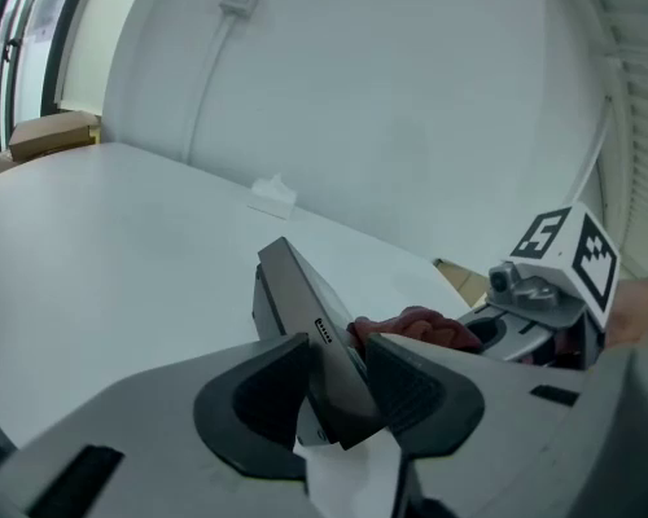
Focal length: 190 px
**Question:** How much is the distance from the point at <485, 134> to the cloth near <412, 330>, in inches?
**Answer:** 31.4

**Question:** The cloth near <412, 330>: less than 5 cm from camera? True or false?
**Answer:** false

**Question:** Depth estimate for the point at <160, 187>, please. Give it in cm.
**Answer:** 32.8

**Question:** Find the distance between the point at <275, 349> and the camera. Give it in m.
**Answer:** 0.083

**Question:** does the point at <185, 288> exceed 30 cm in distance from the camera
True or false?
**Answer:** false

